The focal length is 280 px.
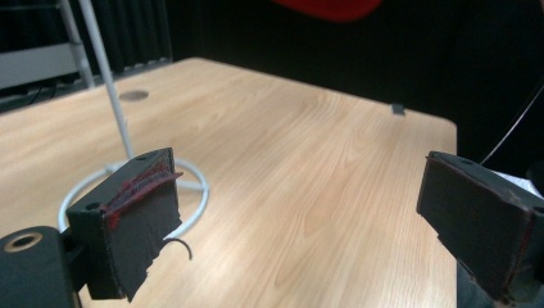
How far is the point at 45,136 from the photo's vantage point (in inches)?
14.53

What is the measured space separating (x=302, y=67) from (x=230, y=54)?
18.55 inches

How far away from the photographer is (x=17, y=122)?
393 mm

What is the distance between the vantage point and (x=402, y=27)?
1099mm

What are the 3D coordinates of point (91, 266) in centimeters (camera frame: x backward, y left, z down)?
(-6.3, 4.1, 2.5)

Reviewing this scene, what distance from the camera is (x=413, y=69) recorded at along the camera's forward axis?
1.148 m

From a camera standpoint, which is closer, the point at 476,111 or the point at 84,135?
the point at 84,135

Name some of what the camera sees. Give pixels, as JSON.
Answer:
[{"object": "wire rack", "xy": [112, 96]}]

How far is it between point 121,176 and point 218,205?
0.215m

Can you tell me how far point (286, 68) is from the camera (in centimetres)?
146.1

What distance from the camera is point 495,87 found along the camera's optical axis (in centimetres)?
104.2

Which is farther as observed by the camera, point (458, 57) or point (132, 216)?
point (458, 57)

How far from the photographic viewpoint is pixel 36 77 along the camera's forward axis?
1452mm

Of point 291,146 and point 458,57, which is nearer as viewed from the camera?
point 291,146

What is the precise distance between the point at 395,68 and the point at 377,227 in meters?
1.091

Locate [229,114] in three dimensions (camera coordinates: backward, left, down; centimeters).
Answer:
(-45.5, 7.0, -6.5)

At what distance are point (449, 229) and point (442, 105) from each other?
1280mm

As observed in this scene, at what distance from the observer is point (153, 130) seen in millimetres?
399
